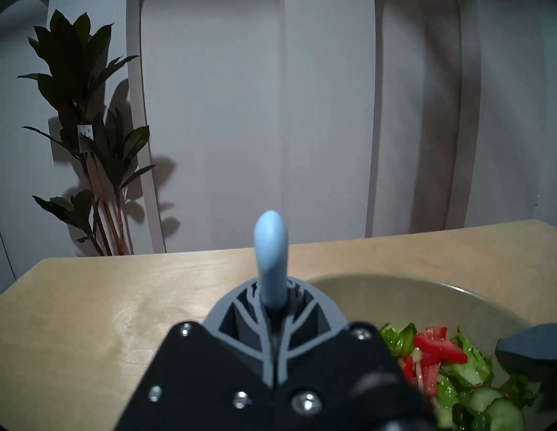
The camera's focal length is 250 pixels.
How far from pixel (407, 324) is pixel (373, 24), in centimetres? Leave out the unit.
154.6
I want to know how far pixel (64, 244) is from pixel (275, 119). Give it in centimetres. Leave out the unit.
149.5
Say which is more distant from the camera: pixel (373, 24) or pixel (501, 226).
pixel (373, 24)
Is it pixel (300, 10) or pixel (64, 244) that's closer to the camera?
pixel (300, 10)
Give the depth of pixel (407, 324) relative to the camera. Give it in centimetres. Leave out the unit.
21.2
Tell me the distance between the camera and pixel (275, 119). Give it in centimetres. Leave out the unit.
143.9
Depth to pixel (287, 97), please. Give it in centimetres. Leave out the unit.
127.6
Measure how far pixel (287, 97) and pixel (300, 10) are from each other. Give it in centimetres. Leave out the unit.
44.4
